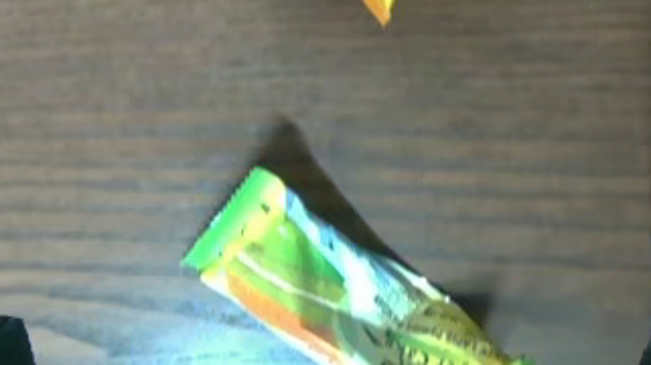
[INFO] camera-to-pixel (307, 25) distance: 0.250 m.
[INFO] distance from camera to pixel (447, 268): 0.254 m.
[INFO] pixel (96, 238) z-depth: 0.258 m.
[INFO] closer to camera (pixel (71, 264) vs pixel (280, 187)): Pixel (280, 187).
[INFO] distance camera to pixel (63, 78): 0.254 m.
[INFO] distance pixel (238, 31) to pixel (63, 78): 0.071 m.
